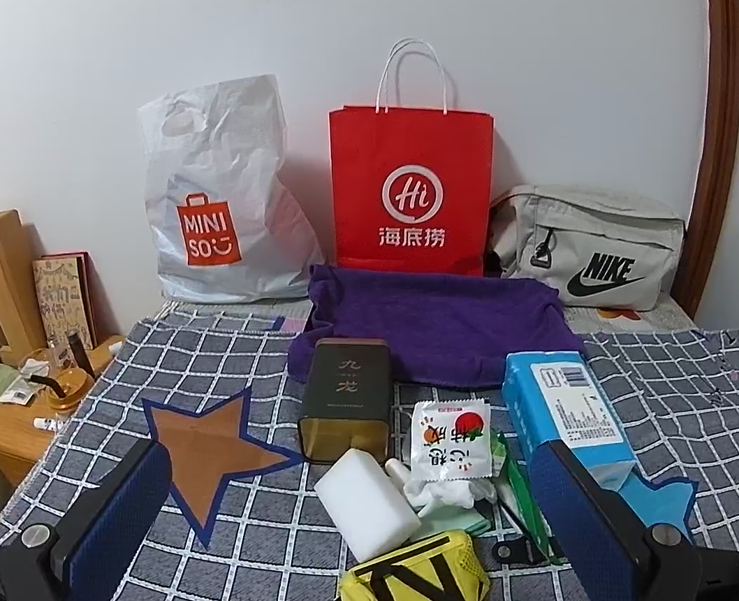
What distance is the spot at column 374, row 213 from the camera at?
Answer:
~24 in
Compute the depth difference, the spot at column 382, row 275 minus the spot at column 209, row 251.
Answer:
~3 in
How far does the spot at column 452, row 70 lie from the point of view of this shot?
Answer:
~24 in
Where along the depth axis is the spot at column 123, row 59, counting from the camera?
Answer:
~23 in
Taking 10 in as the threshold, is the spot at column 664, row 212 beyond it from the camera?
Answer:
yes
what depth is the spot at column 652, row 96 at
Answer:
~23 in
